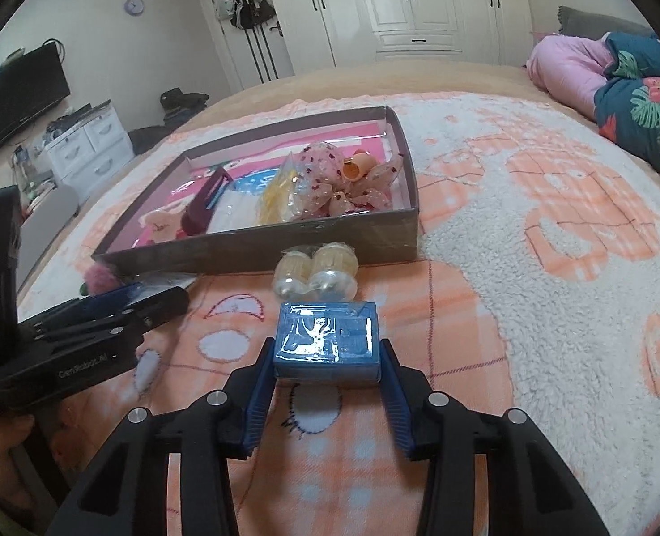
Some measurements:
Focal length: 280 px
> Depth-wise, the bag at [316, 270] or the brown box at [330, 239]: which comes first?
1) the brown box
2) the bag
2)
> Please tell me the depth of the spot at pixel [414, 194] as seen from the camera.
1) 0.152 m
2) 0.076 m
1)
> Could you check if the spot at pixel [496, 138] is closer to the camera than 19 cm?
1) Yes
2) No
2)
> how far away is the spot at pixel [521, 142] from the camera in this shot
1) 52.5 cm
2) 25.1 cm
2)
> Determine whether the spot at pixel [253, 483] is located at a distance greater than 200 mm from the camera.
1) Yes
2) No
2)
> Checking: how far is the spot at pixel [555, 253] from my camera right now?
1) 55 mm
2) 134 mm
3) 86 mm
2)
